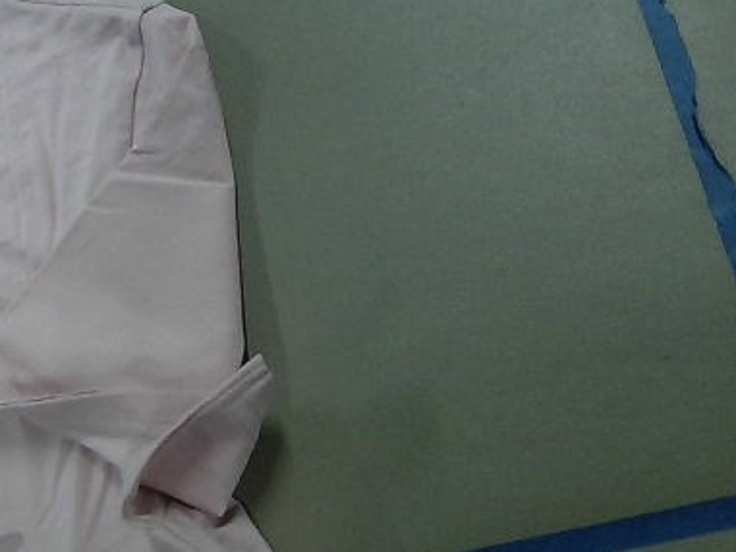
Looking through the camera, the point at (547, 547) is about 303 mm away.
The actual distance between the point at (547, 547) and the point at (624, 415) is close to 51 mm.
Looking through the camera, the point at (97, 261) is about 356 mm away.
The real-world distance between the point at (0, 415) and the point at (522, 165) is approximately 230 mm.
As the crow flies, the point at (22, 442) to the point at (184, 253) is 102 mm.
